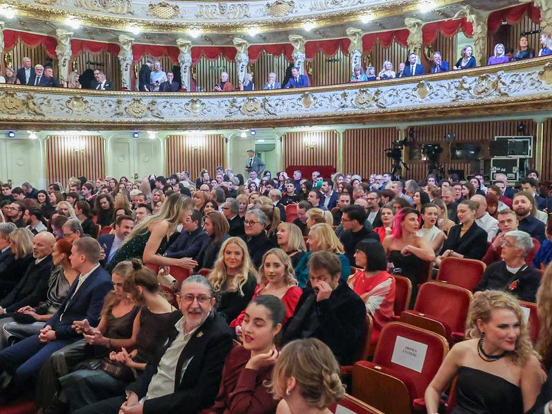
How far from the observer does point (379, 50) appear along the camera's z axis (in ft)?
64.7

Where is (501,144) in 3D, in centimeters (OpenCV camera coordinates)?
(605, -168, 1432)

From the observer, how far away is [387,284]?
3767 mm

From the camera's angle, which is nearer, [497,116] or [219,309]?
[219,309]

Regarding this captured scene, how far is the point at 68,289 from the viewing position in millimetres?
4339

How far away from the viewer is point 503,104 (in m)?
13.5

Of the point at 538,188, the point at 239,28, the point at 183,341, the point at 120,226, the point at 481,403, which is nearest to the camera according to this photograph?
the point at 481,403

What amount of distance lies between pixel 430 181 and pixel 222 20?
38.8ft

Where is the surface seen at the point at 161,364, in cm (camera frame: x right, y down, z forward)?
(-60, 83, 284)

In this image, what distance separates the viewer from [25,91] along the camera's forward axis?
15599 mm

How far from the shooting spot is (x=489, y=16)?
15.5 metres

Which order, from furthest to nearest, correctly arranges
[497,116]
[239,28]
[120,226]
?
[239,28] → [497,116] → [120,226]

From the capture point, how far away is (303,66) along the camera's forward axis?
62.1ft

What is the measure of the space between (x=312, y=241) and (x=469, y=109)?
37.4 feet

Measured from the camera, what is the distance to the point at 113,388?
315cm

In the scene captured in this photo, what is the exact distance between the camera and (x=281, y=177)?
1409cm

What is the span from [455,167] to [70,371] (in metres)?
14.9

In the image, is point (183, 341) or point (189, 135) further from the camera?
point (189, 135)

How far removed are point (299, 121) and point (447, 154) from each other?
4898mm

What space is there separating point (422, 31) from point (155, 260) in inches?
559

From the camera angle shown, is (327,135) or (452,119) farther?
(327,135)

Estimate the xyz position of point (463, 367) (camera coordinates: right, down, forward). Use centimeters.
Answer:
(85, 73, 243)

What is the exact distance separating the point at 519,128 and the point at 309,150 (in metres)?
7.19
